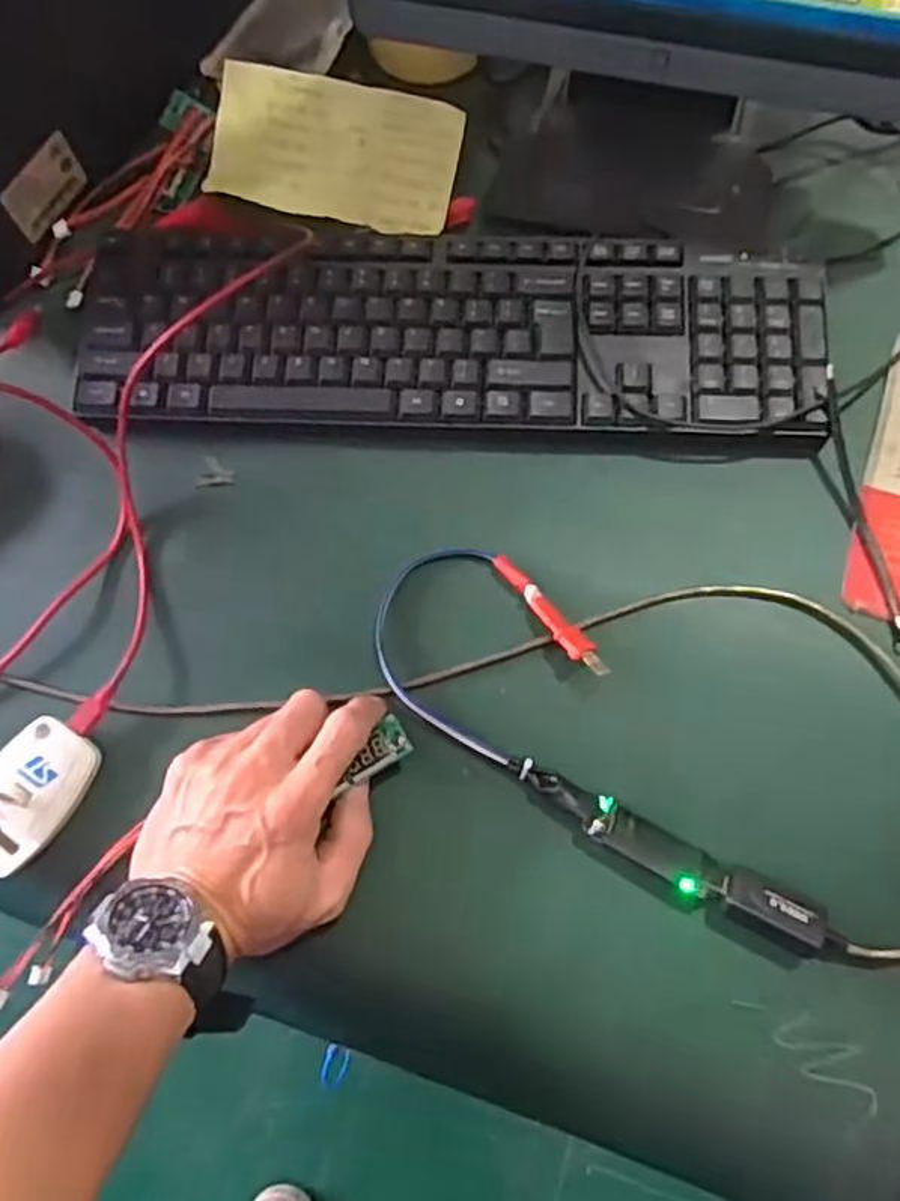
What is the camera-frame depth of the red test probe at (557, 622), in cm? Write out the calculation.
Edges: (493, 557), (603, 674)
Actual size across the line of sight ~ 8.5 cm
Size in pixels = sqrt((603 - 493)**2 + (674 - 557)**2) = 161 px
Focal length ~ 870 px
Distance = focal length * actual size / size in pixels = 870 * 8.5 / 161 = 45.9 cm
